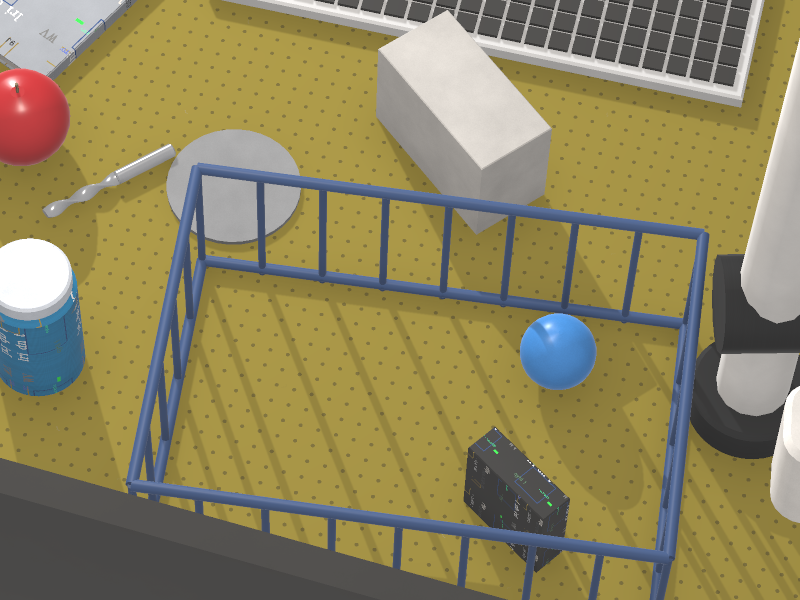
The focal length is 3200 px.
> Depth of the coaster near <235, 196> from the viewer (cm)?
246
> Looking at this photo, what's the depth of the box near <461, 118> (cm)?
240
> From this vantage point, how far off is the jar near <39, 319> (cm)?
228
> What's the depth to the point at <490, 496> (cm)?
229
